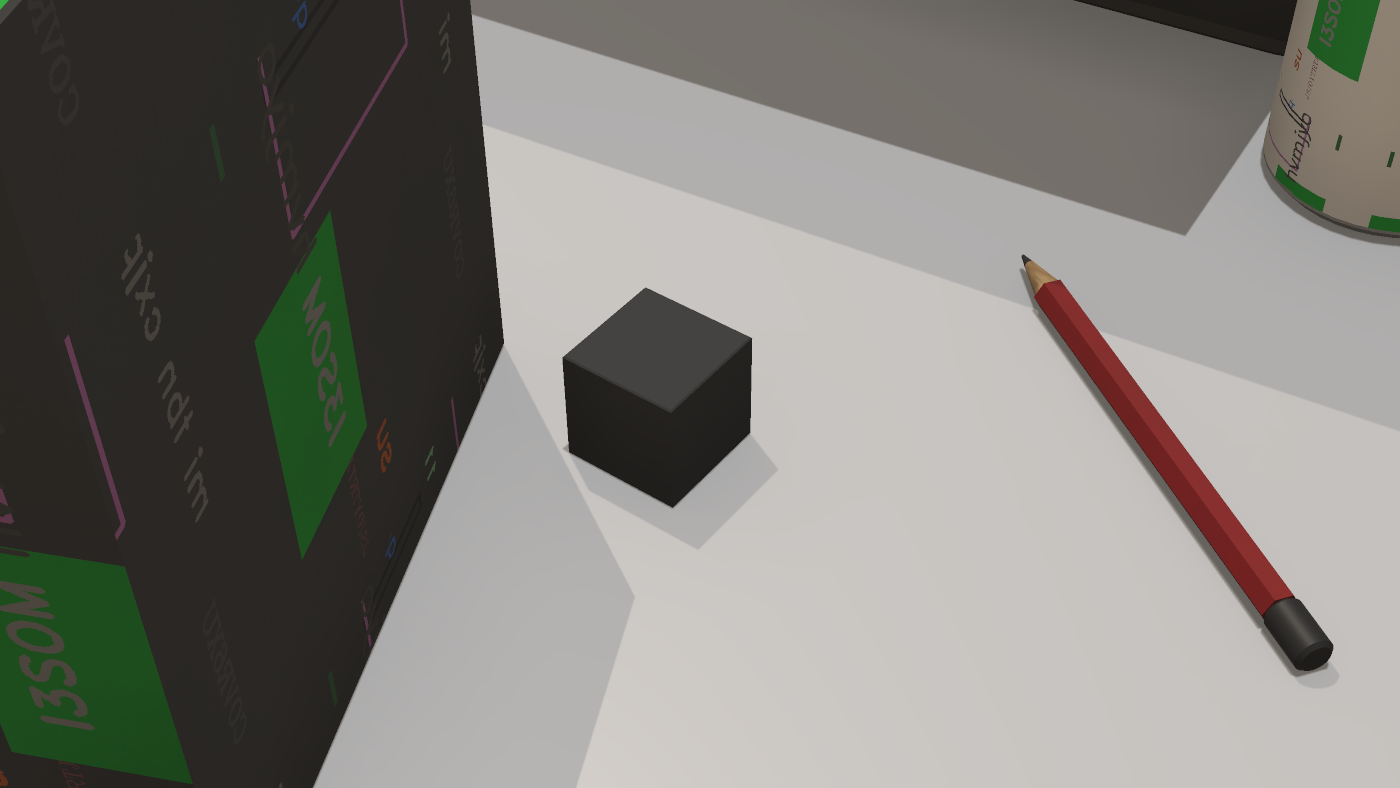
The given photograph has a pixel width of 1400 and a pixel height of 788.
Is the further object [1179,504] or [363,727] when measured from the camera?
[1179,504]

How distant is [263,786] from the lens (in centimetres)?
36.0

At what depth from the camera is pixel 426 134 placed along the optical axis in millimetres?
403

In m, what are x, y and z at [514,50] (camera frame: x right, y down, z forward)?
(-0.057, -0.106, 0.590)

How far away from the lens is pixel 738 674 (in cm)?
41.0

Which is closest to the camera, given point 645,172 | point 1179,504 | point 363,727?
point 363,727

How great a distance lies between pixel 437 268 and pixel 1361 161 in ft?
0.817

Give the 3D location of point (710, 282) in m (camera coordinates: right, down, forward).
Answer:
(0.003, -0.030, 0.507)

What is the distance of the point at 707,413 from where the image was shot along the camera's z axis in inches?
17.34

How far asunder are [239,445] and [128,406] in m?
0.045

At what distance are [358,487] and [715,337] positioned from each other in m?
0.096

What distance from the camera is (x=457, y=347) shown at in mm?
447

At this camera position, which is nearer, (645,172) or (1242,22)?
(645,172)

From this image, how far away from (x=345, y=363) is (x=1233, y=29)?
0.334 m

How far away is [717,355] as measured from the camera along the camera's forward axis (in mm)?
439

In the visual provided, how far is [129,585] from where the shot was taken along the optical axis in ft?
0.955

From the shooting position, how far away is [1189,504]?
1.438 ft
